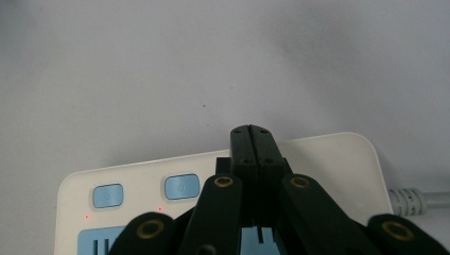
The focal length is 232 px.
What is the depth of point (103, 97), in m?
0.17
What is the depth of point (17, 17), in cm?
21.2
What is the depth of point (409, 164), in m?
0.12
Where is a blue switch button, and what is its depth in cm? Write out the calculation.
Position in the image: (181, 187)
Edge pixels: (181, 176), (184, 198)
Size in the image = √((184 - 181)² + (198 - 176)²) = 22 px
True size ≈ 1.1 cm
Distance = focal length × true size / size in the image = 232 × 1.1 / 22 = 11.6 cm
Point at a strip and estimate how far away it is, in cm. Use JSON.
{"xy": [328, 164], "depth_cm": 10.4}
